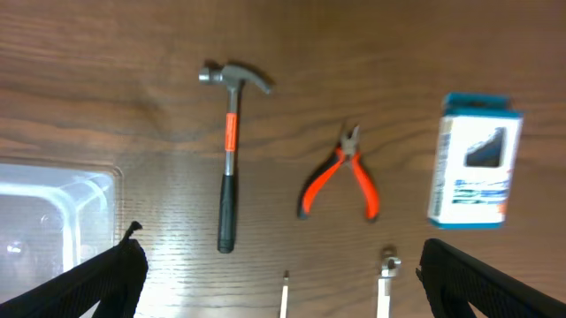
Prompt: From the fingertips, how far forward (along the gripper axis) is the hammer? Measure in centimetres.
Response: ~19.7 centimeters

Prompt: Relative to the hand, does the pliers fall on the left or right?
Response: right

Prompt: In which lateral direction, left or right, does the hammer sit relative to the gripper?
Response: left

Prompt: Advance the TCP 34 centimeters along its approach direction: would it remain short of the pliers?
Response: no

